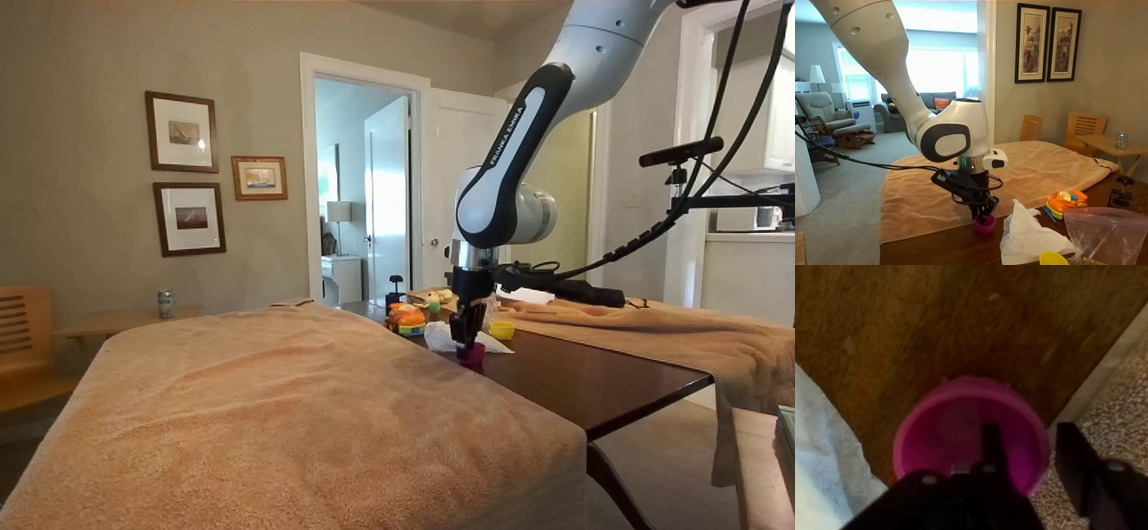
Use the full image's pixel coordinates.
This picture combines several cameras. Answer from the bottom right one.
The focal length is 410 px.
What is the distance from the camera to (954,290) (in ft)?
0.525

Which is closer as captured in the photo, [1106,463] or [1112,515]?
[1112,515]

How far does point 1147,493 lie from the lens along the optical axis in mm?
110

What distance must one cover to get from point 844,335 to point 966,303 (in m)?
0.052

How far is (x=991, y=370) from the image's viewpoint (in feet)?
0.572

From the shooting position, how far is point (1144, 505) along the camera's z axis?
0.101 meters

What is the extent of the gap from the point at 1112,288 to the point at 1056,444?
66 millimetres

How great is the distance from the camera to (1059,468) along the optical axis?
0.573 feet

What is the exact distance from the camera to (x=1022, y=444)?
16.0 cm

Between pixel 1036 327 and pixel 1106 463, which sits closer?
pixel 1106 463

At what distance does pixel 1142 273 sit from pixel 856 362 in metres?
0.119

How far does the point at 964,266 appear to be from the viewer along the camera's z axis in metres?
0.156

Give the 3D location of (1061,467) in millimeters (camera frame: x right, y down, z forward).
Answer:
(37, 29, 172)

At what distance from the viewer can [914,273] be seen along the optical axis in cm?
15.7

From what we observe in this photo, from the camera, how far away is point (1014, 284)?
159 mm

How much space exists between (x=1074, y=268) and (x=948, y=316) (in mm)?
52

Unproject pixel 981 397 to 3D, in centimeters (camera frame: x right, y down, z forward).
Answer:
(0.4, 0.0, 15.7)

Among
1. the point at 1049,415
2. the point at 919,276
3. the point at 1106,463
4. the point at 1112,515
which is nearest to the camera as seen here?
the point at 1112,515

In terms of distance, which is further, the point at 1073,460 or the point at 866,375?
the point at 866,375

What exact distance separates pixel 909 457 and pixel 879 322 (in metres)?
0.056

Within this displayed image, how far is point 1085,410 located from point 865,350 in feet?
0.320

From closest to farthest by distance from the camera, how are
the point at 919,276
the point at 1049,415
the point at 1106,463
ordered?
1. the point at 1106,463
2. the point at 919,276
3. the point at 1049,415

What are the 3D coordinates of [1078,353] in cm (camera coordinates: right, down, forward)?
(4.4, -1.8, 17.1)
